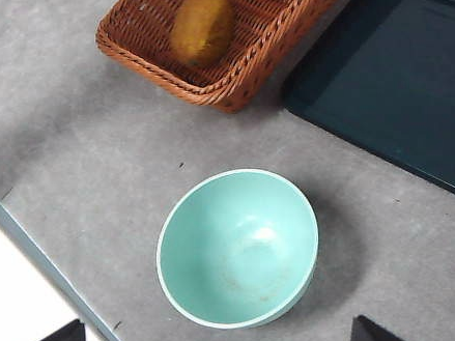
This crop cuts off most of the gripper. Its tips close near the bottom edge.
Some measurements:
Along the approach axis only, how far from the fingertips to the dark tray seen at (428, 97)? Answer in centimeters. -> 28.2 centimeters.
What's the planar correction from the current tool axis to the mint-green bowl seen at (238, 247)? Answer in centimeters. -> 1.6 centimeters to the right, then 8.6 centimeters down.
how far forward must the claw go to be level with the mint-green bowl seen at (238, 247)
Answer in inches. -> 9.5 inches.
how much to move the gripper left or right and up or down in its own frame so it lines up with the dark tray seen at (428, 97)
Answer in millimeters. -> 168 millimeters to the right, then 28 millimeters up.
